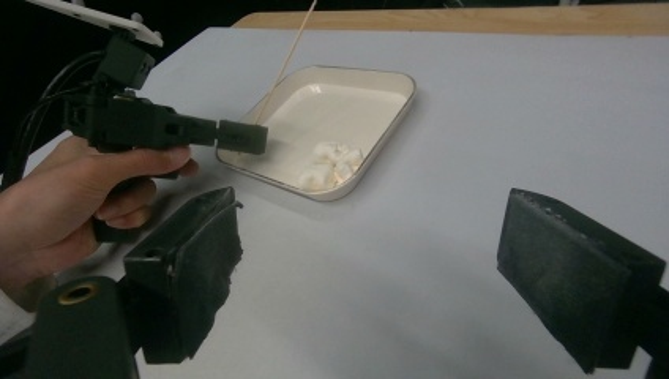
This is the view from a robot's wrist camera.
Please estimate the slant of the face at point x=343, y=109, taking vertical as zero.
around 90 degrees
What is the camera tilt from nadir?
around 44 degrees
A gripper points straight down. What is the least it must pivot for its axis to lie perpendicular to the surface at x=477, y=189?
around 0 degrees
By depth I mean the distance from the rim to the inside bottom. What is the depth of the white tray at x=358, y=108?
around 17 millimeters
